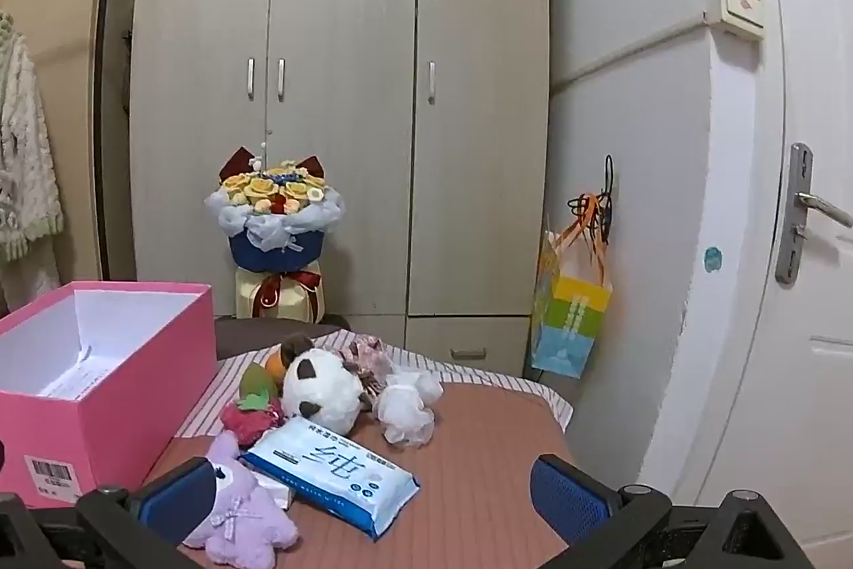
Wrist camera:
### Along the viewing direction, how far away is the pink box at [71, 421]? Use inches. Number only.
11.4

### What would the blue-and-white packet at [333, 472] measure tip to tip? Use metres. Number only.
0.122

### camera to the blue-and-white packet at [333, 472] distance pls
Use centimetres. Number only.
37.0

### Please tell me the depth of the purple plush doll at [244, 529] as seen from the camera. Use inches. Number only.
12.2

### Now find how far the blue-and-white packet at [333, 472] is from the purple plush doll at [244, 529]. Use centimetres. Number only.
8.7

